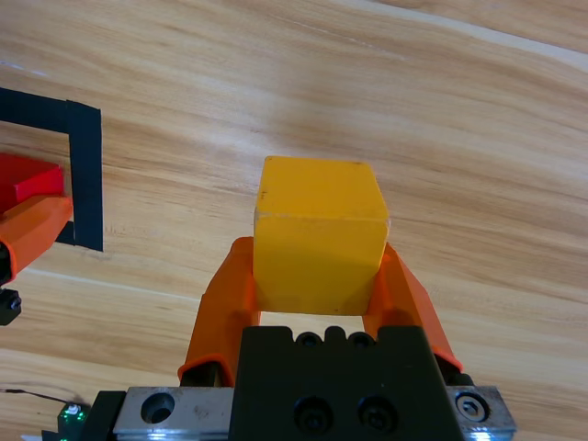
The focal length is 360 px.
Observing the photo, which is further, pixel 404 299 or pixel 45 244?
pixel 45 244

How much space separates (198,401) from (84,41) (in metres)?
0.208

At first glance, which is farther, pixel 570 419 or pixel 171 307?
pixel 570 419

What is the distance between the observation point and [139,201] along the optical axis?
0.791 feet

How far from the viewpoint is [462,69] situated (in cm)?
20.2

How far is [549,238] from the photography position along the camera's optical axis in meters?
0.251

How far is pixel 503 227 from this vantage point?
24.8 cm

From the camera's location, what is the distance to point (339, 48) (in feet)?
0.648

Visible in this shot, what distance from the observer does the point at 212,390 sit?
0.259 ft

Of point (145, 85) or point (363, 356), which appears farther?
point (145, 85)

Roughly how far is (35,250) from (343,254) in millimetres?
171

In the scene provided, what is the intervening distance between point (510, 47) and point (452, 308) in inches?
7.20

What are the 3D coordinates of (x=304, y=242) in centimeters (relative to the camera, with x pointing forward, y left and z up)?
(11.4, -0.3, -0.4)

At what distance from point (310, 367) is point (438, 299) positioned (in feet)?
0.760

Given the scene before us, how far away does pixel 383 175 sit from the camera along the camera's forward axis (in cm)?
23.1

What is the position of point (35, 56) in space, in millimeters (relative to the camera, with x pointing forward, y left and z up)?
(201, 146, 97)

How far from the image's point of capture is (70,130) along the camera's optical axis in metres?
0.220

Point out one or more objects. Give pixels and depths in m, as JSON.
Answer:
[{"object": "yellow cube", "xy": [319, 236], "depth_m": 0.112}, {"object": "red cube", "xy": [32, 181], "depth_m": 0.202}]
